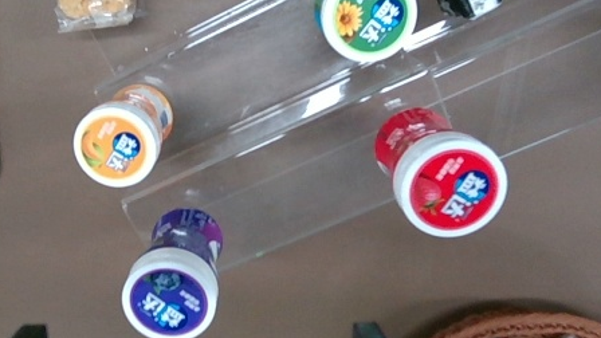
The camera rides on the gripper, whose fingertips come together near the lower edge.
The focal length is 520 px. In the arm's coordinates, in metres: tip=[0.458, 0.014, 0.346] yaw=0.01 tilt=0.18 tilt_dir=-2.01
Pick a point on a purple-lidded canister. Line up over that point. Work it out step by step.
Purple-lidded canister: pixel (172, 294)
Where the gripper would land: (250, 132)
Error right in the image ~ -0.040 m
Error up in the image ~ -0.067 m
Image right, in the arm's axes = (cos(yaw), sin(yaw)) = (cos(0.01), sin(0.01)) = (1.000, 0.010)
Image up, in the arm's axes = (-sin(yaw), cos(yaw)) = (-0.010, 1.000)
Move = error right * image right + error up * image up = -0.040 * (1.000, 0.010) + (-0.067) * (-0.010, 1.000) = (-0.039, -0.067) m
Goal = tip + move = (0.458, 0.014) + (-0.039, -0.067) = (0.419, -0.053) m
Length of the move = sqrt((-0.039)**2 + (-0.067)**2) = 0.078 m
Already lined up (within 0.02 m)? 0.078 >= 0.02, so no
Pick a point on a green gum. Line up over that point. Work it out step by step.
Green gum: pixel (366, 14)
Where the gripper would land: (250, 132)
Error right in the image ~ 0.071 m
Error up in the image ~ 0.084 m
Image right, in the arm's axes = (cos(yaw), sin(yaw)) = (cos(0.01), sin(0.01)) = (1.000, 0.010)
Image up, in the arm's axes = (-sin(yaw), cos(yaw)) = (-0.010, 1.000)
Move = error right * image right + error up * image up = 0.071 * (1.000, 0.010) + 0.084 * (-0.010, 1.000) = (0.070, 0.085) m
Goal = tip + move = (0.458, 0.014) + (0.070, 0.085) = (0.528, 0.099) m
Length of the move = sqrt(0.070**2 + 0.085**2) = 0.110 m
Already lined up (within 0.02 m)? 0.110 >= 0.02, so no
